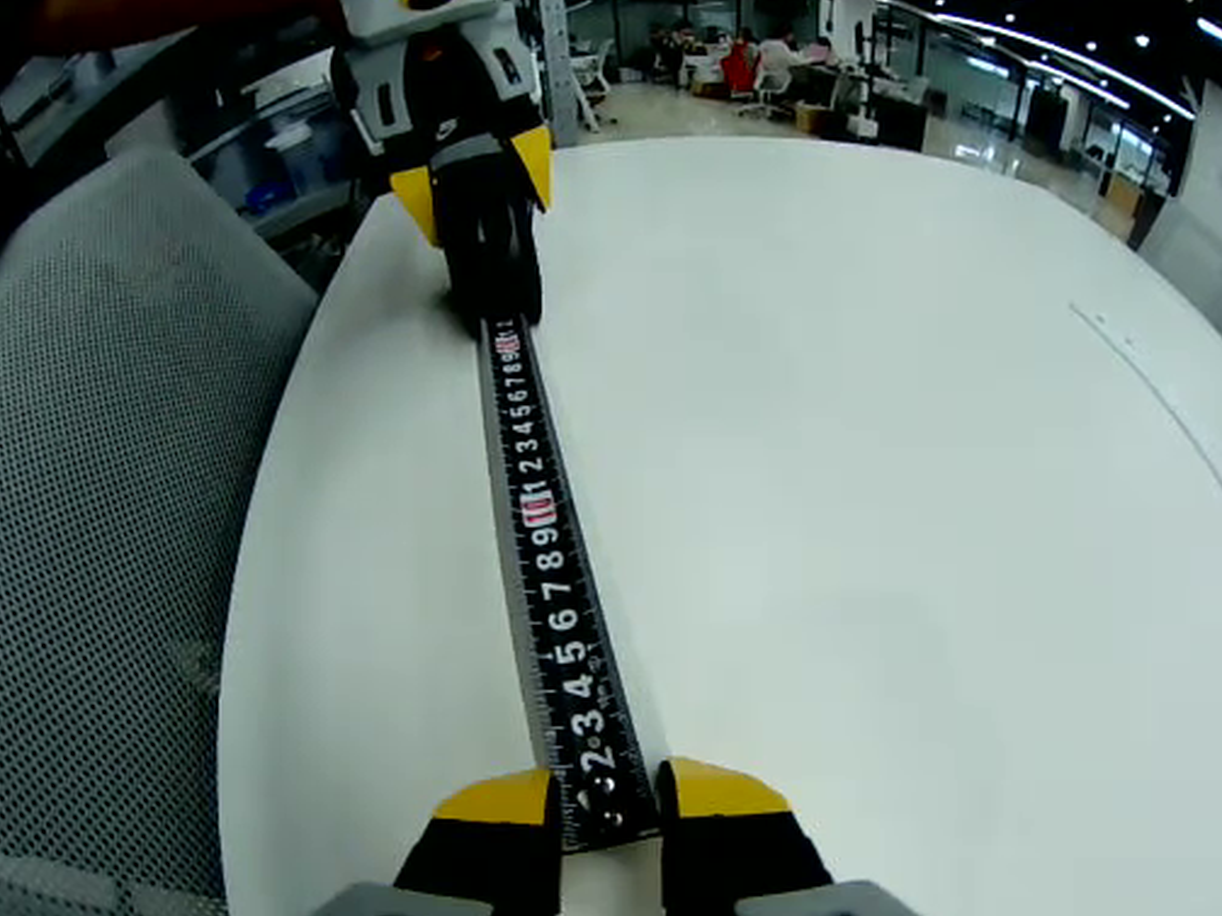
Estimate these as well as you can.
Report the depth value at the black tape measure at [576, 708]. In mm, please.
Approximately 124 mm
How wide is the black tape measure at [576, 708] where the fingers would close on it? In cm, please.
Approximately 2.5 cm
